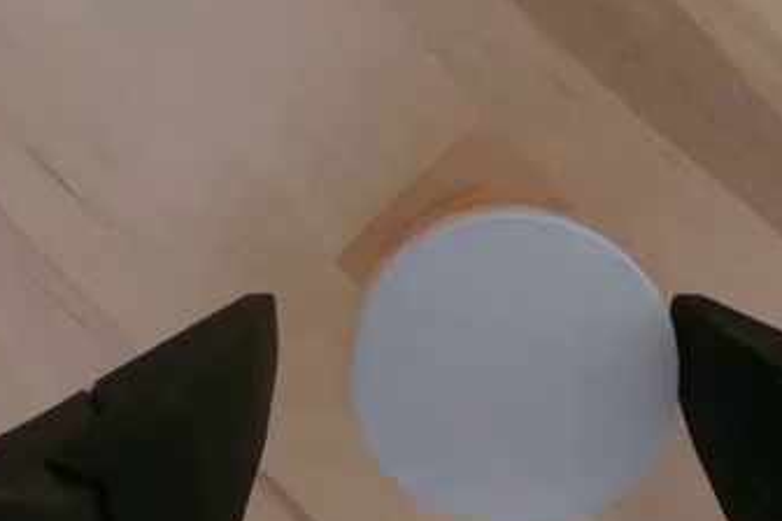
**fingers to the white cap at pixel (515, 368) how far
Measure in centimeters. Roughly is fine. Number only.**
1

